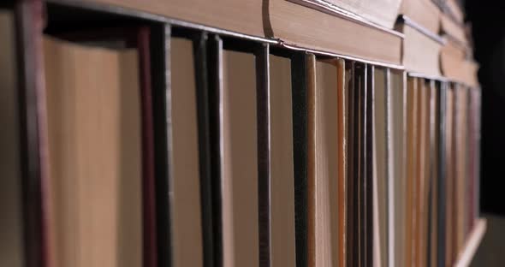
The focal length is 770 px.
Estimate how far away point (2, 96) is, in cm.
39.4
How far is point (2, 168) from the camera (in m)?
0.396
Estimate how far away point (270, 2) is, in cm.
49.6
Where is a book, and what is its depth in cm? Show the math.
Pixel: (419, 49)
Endpoints: (404, 20), (436, 76)
Apparent size = sqrt((436 - 404)^2 + (76 - 20)^2) = 64 px
Physical size: about 6.3 cm
Depth = focal length * physical size / apparent size = 770 * 6.3 / 64 = 75.8 cm
